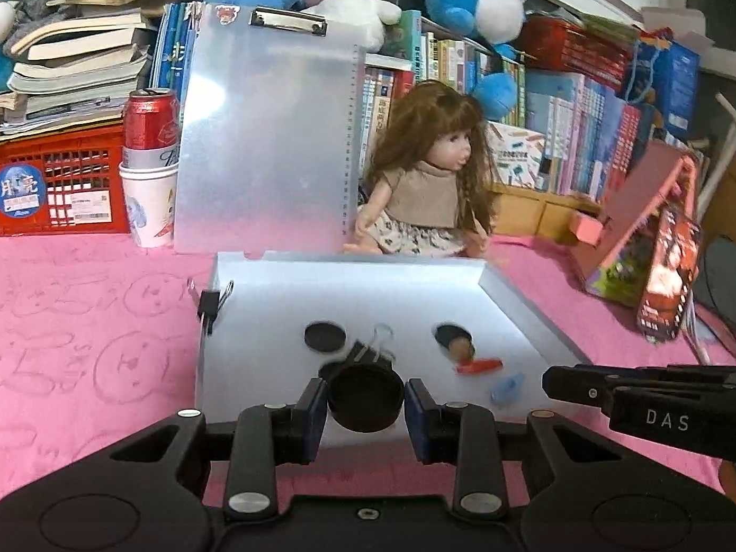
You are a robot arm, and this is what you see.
Does the round black cap at (365,403) miss out on being the less distant of it and the flat black disc from the lens?
A: yes
B: no

B

Towing the long-haired doll and the round black cap at (365,403) away from the lens together, is the round black cap at (365,403) the trailing one?
A: no
B: yes

B

